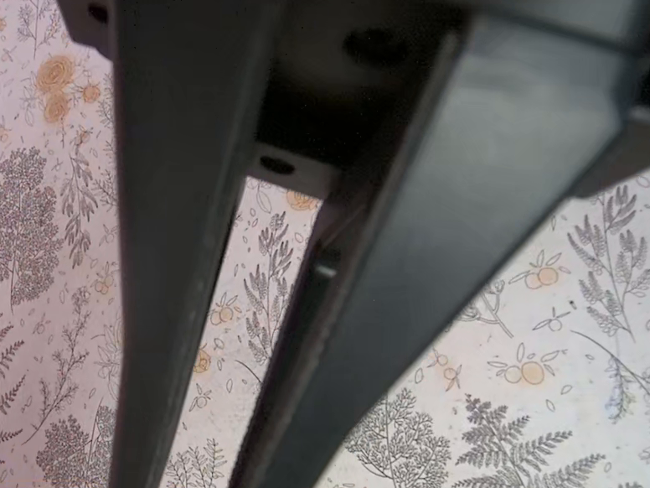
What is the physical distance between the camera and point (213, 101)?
6.9 centimetres

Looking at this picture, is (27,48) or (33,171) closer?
(33,171)

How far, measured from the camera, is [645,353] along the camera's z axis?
38.7 cm

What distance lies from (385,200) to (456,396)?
1.095 ft

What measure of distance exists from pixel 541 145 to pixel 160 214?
43 millimetres

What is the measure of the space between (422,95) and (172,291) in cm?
3.6

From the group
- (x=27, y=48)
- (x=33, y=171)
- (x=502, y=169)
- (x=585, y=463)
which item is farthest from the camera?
(x=27, y=48)

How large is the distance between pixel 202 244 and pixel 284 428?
26 mm

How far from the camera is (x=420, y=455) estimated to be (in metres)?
0.37

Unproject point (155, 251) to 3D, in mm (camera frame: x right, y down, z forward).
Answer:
(-22, 1, 71)

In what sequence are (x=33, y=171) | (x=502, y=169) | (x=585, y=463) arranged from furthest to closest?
1. (x=33, y=171)
2. (x=585, y=463)
3. (x=502, y=169)

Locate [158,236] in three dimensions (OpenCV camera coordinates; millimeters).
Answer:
(-21, -1, 70)

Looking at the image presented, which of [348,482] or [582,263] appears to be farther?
[582,263]

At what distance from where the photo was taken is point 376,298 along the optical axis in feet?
0.24

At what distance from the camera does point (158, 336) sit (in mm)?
72

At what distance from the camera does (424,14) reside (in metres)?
0.07

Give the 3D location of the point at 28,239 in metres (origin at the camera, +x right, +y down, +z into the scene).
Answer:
(-0.267, -0.007, 0.467)

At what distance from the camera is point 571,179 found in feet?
0.24

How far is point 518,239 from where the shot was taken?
7.5cm

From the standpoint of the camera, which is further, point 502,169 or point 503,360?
point 503,360

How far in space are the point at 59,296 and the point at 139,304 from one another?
1.382 feet

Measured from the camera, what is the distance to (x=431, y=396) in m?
0.39

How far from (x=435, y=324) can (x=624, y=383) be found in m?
0.35
